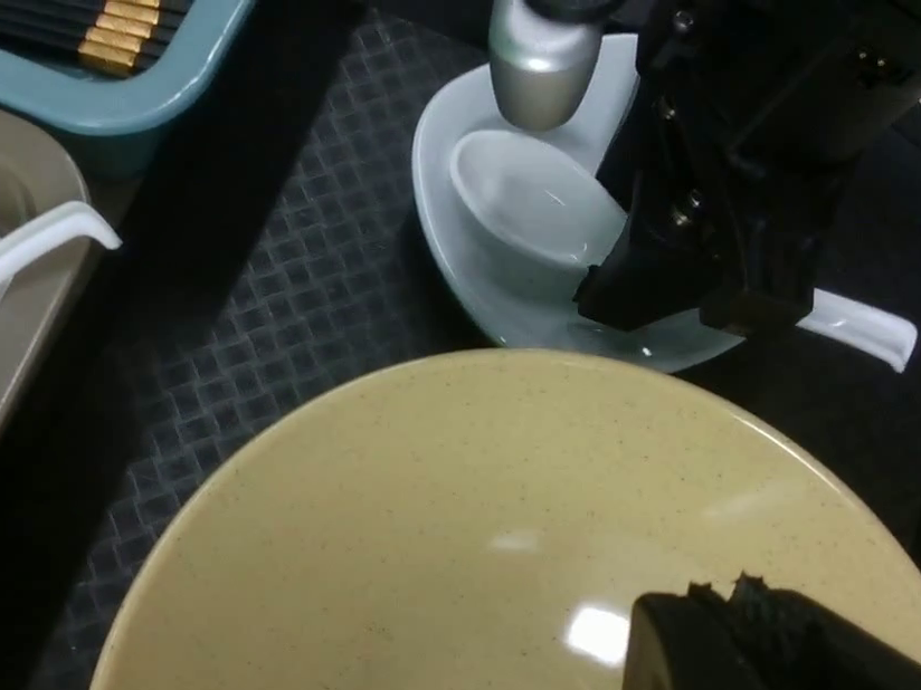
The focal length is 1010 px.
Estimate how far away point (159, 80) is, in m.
0.292
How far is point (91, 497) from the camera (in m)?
0.329
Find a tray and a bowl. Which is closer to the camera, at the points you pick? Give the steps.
Tray: pixel (278, 294), depth ~ 36.4 cm
Bowl: pixel (363, 651), depth ~ 29.2 cm
Depths: 29.2 < 36.4
Closer to the camera: bowl
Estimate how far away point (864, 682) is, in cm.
9.2
